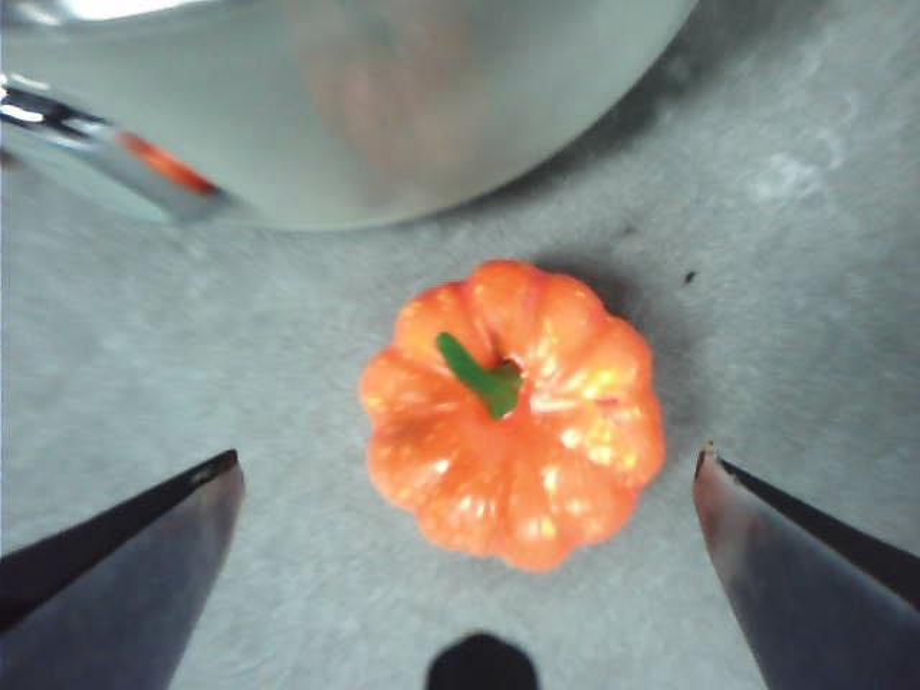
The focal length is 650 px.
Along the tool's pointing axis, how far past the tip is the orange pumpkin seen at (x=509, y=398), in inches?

It's 1.1in.

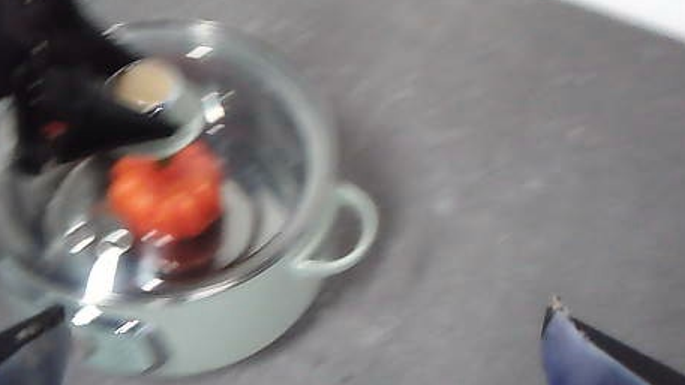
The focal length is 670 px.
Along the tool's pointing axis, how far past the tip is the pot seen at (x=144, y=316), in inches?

It's 9.1in.

